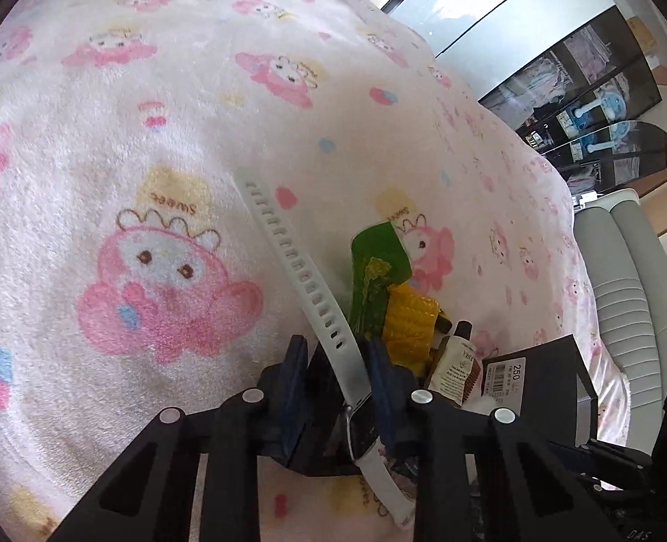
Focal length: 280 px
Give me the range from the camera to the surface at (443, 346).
Its depth is about 7.7 in.
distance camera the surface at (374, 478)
It's about 4.8 in away.
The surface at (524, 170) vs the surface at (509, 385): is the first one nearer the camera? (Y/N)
N.
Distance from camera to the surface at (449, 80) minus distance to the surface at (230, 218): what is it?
My estimate is 17.1 in.
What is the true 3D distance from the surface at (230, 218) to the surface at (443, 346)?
Somewhere around 6.8 in.
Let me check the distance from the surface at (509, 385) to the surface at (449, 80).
Around 28.8 in.
